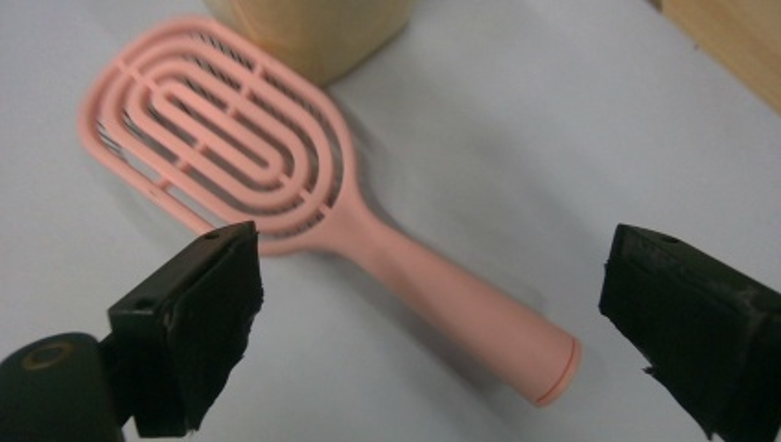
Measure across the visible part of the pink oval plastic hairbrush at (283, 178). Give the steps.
Real size ≈ 21.7 cm
Endpoints: (115, 61), (569, 379)
Apparent size = √((569 - 115)² + (379 - 61)²) = 554 px
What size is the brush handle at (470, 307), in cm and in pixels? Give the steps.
Real size ≈ 10.2 cm
Endpoints: (345, 212), (568, 381)
Apparent size = √((568 - 345)² + (381 - 212)²) = 280 px
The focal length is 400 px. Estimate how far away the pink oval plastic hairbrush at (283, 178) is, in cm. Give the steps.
Depth = focal length · real size / apparent size = 400 · 21.7 / 554 = 15.7 cm
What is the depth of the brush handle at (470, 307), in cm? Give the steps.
Depth = focal length · real size / apparent size = 400 · 10.2 / 280 = 14.6 cm
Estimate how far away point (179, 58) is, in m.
0.163
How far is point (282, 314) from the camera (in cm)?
17.4
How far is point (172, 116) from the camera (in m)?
0.156
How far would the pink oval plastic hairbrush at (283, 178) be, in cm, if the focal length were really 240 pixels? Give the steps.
Depth = focal length · real size / apparent size = 240 · 21.7 / 554 = 9.4 cm
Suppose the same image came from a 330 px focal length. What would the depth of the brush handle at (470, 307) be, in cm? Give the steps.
Depth = focal length · real size / apparent size = 330 · 10.2 / 280 = 12.0 cm
